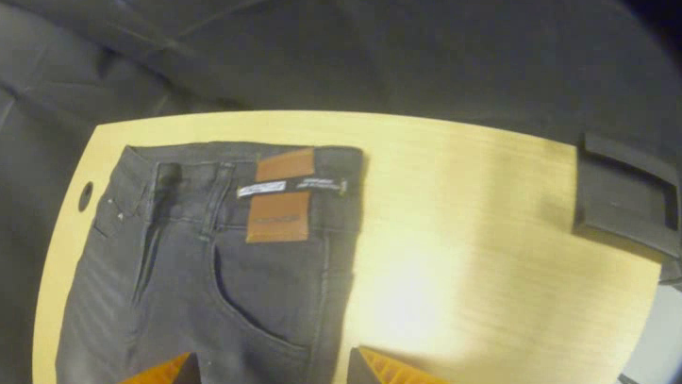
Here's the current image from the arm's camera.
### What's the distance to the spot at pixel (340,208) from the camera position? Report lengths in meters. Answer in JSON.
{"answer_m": 0.168}

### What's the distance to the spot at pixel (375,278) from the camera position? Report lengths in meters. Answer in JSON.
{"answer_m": 0.155}

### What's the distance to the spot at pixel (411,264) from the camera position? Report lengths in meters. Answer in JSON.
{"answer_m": 0.152}

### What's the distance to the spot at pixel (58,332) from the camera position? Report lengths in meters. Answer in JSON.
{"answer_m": 0.280}

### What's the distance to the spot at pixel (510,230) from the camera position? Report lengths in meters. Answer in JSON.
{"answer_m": 0.140}

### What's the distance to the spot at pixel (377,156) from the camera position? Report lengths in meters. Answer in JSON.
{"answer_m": 0.184}

